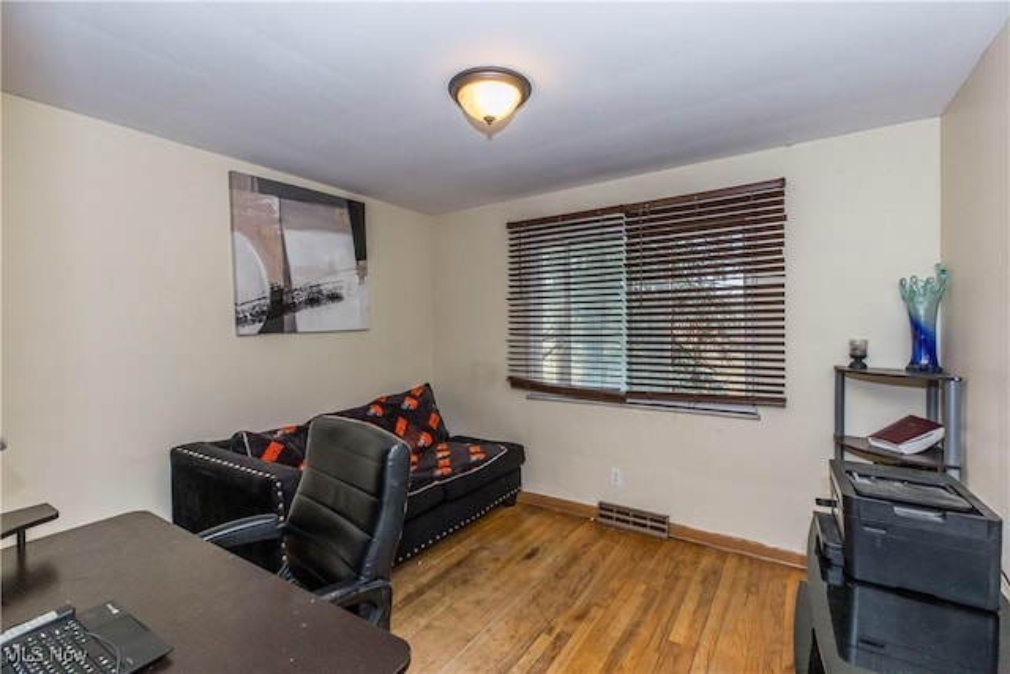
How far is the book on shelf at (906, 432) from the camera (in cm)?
212.7
